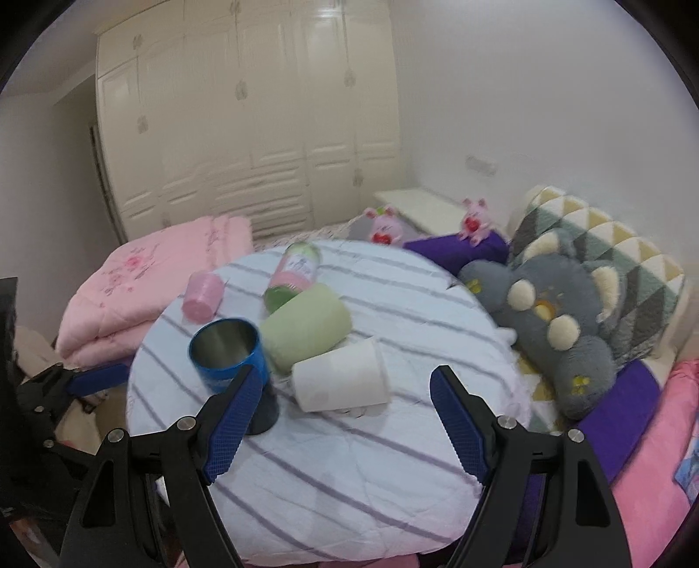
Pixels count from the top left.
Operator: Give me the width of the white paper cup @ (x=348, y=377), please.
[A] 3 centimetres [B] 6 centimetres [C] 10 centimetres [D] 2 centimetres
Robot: B
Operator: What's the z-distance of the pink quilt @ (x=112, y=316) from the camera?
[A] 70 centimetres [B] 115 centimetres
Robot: A
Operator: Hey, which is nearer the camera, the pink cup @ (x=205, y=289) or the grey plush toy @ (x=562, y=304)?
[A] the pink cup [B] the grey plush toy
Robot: A
